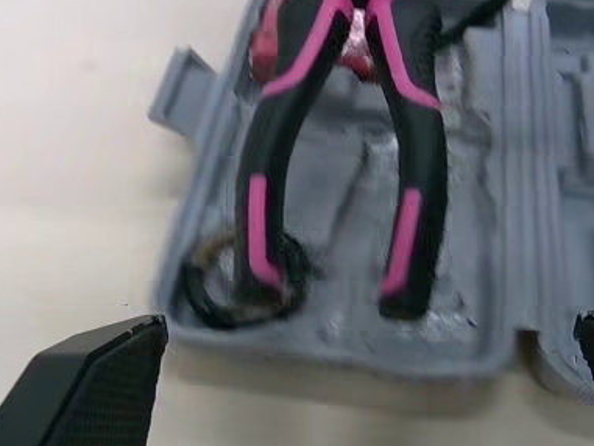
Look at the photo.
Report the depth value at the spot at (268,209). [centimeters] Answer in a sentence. The estimated depth of the spot at (268,209) from the camera is 15.2 centimeters.
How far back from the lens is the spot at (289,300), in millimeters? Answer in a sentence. The estimated depth of the spot at (289,300) from the camera is 207 millimeters.
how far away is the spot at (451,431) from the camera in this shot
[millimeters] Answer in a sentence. The spot at (451,431) sits 192 millimeters from the camera.
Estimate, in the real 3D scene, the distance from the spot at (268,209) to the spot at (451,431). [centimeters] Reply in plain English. Straight-line distance, the spot at (268,209) to the spot at (451,431): 9.8 centimeters.
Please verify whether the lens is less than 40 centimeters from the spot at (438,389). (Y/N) Y
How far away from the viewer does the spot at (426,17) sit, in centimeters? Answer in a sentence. Measured from the camera, the spot at (426,17) is 18.0 centimeters away.
